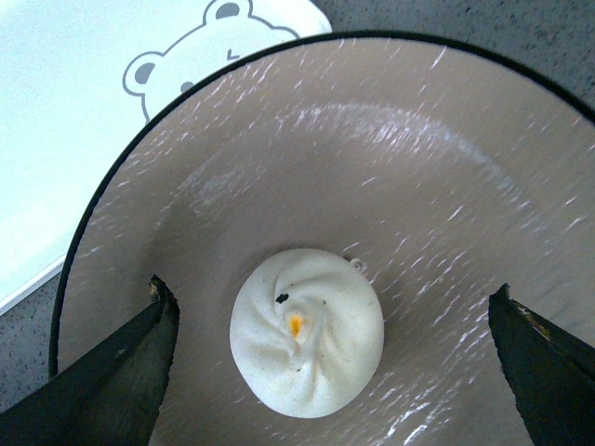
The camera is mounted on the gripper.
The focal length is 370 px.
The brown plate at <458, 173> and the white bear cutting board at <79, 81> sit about 26cm from each other.
